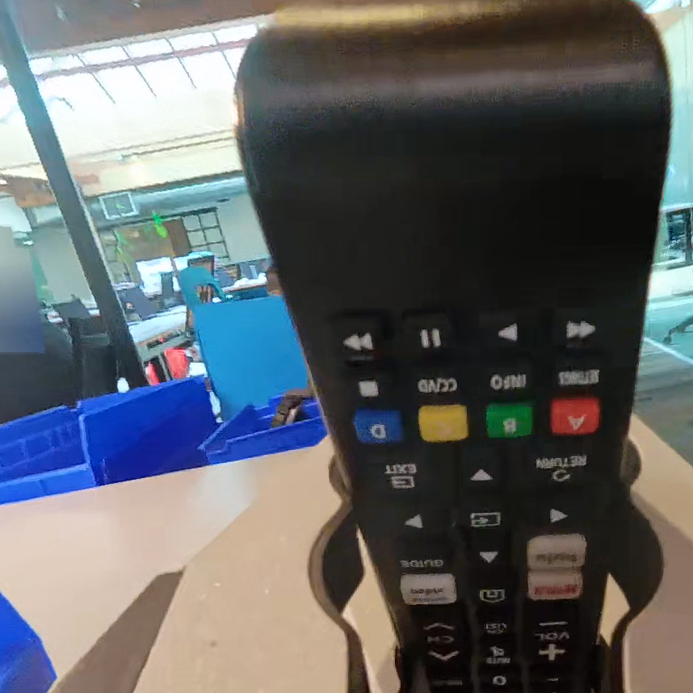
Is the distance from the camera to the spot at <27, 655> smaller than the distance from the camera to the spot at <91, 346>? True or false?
true
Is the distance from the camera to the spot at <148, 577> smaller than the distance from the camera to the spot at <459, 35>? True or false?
false
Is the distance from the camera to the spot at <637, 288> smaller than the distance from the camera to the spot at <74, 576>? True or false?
true
